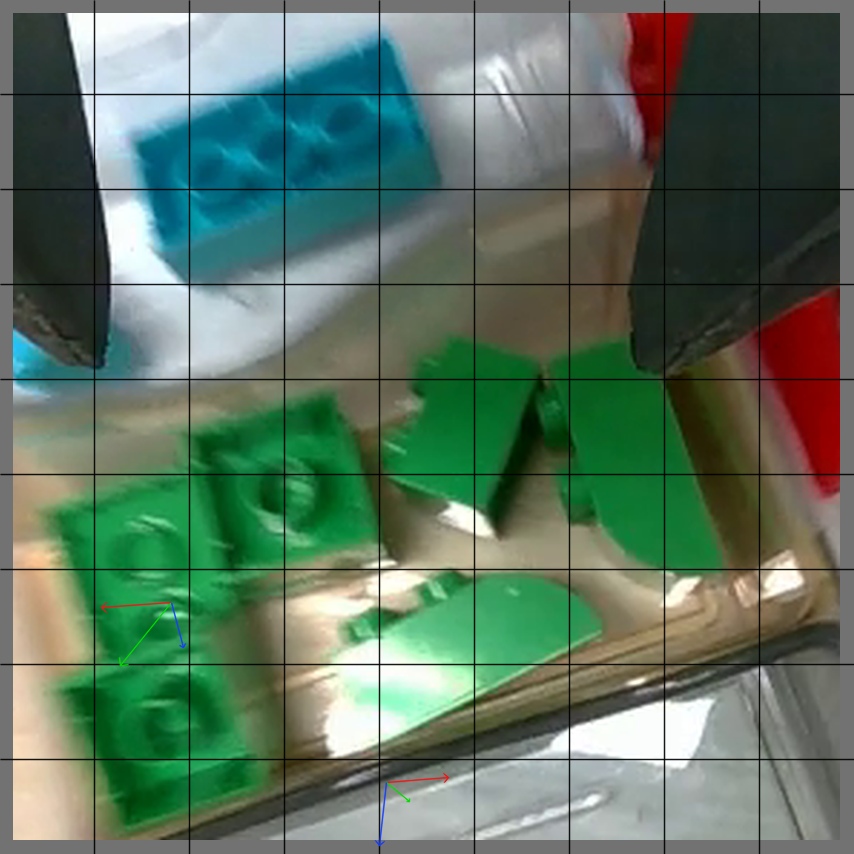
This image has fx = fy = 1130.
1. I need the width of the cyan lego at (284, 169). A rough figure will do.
39 mm
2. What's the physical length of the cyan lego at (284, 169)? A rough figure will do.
64 mm
